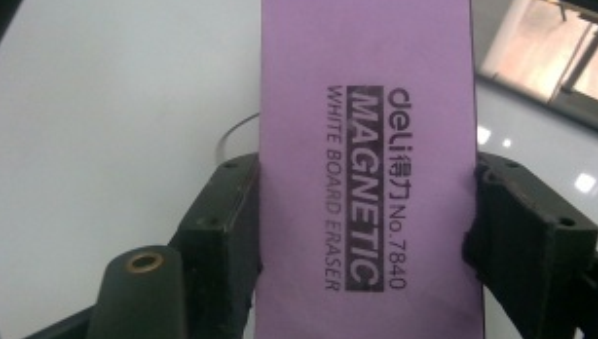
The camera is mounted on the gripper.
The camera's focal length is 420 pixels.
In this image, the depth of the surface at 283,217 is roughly 9 cm.
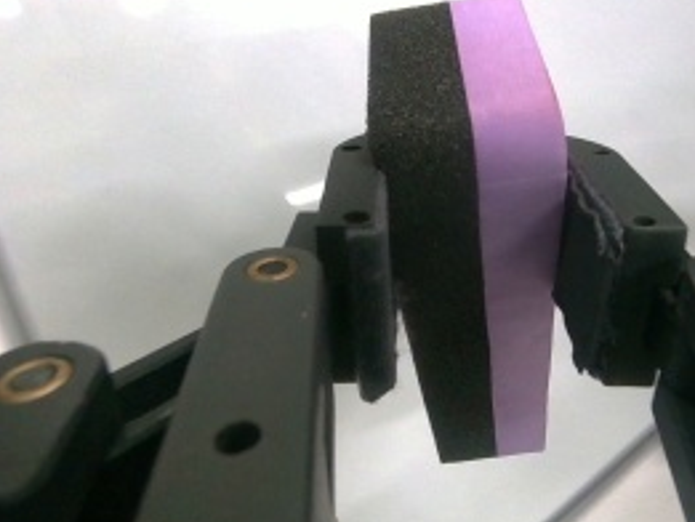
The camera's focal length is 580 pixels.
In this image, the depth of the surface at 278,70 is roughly 19 cm.
